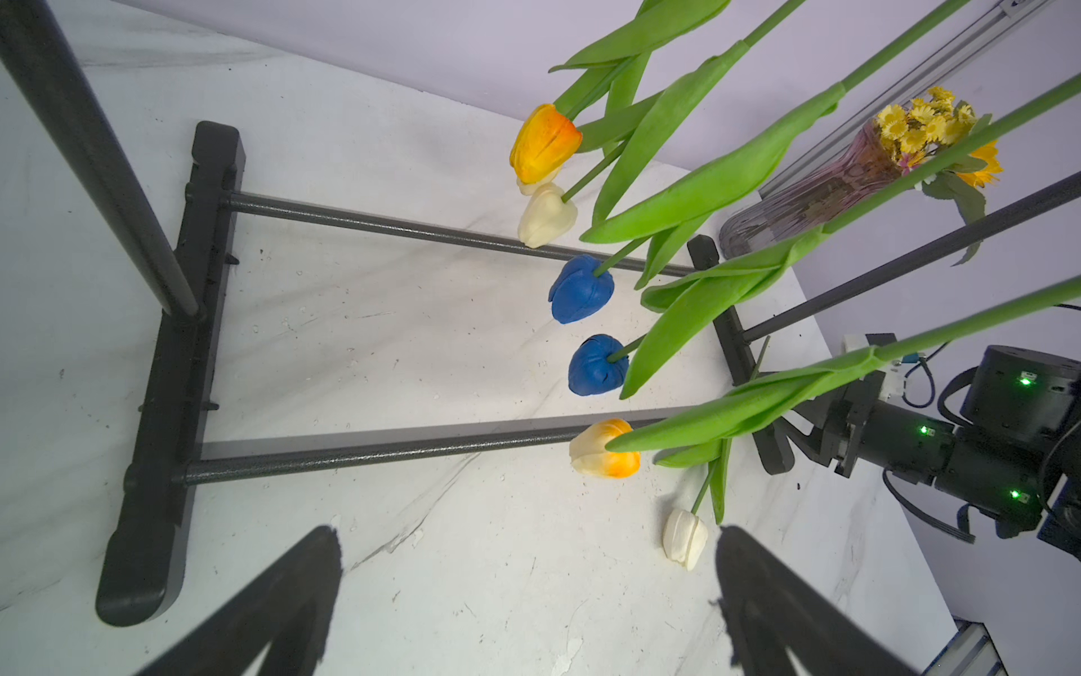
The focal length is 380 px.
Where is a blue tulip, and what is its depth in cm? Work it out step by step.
Location: (587, 297)
Edges: (560, 273), (597, 310)
Size in the image = sqrt((597 - 560)^2 + (310 - 273)^2) = 52 px
Actual size ≈ 3.3 cm
Distance = focal length * actual size / size in the image = 380 * 3.3 / 52 = 24.1 cm
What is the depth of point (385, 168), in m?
0.380
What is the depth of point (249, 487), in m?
0.243
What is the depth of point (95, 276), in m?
0.247
